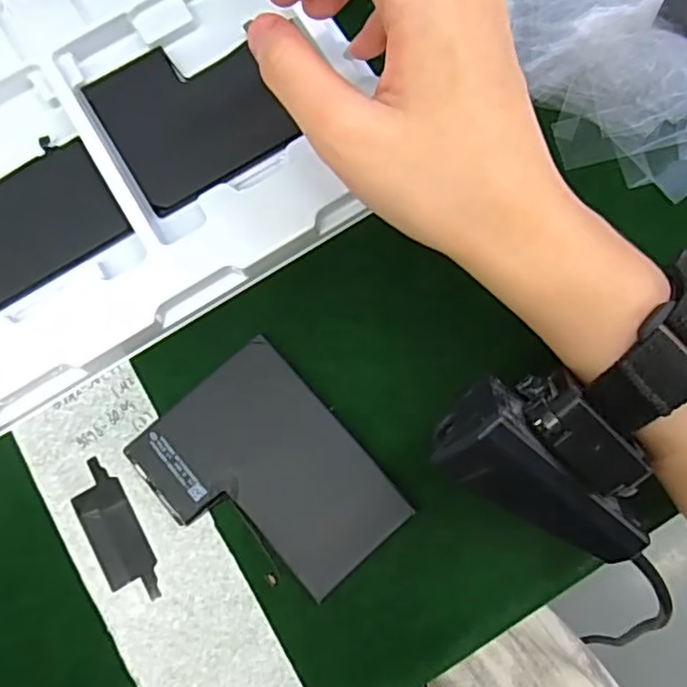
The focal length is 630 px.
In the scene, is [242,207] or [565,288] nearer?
[565,288]

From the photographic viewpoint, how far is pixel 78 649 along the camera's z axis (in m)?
0.235

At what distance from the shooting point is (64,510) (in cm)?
24.8

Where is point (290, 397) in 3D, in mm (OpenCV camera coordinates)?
(-20, 21, 243)

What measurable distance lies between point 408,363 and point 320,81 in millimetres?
109

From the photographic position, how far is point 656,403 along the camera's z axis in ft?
0.587

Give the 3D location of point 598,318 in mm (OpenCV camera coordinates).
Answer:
(75, -7, 182)

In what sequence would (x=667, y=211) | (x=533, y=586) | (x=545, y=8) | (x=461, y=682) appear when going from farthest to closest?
(x=461, y=682), (x=545, y=8), (x=667, y=211), (x=533, y=586)

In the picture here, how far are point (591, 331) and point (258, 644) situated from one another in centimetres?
15.9

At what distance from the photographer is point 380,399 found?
244 mm

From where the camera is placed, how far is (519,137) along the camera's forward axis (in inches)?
7.14

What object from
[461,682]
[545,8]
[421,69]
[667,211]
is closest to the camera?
[421,69]

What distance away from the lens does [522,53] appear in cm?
27.0

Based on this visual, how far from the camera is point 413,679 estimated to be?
22.3 cm

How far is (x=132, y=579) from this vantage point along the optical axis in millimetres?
239

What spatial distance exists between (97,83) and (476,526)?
0.244 metres

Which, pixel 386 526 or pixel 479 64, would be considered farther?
pixel 386 526

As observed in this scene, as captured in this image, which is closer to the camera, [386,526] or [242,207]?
[386,526]

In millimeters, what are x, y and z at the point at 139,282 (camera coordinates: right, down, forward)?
(-79, -24, 252)

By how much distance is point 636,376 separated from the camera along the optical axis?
0.585 feet

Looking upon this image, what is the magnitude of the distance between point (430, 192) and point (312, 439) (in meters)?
0.105

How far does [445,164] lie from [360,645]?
6.62 inches

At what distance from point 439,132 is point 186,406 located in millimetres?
140
